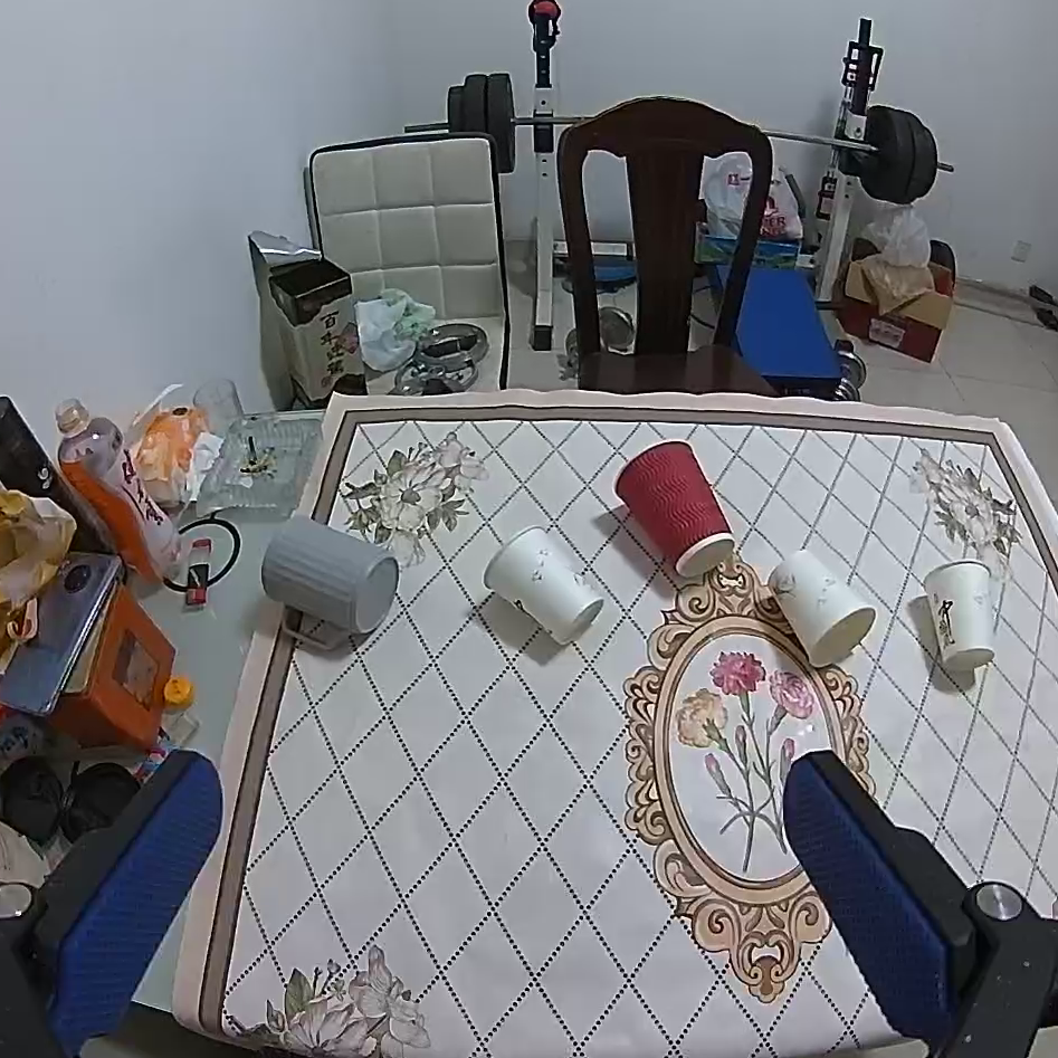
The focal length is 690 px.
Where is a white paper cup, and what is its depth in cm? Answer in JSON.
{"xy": [533, 575], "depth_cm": 58.5}
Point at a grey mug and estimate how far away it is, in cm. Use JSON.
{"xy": [334, 580], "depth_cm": 57.9}
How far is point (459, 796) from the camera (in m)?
0.528
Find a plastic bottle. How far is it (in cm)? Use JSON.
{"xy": [92, 459], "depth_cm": 54.7}
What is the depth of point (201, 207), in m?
0.910
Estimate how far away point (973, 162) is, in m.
1.858
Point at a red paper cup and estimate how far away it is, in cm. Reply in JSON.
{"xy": [663, 485], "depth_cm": 62.4}
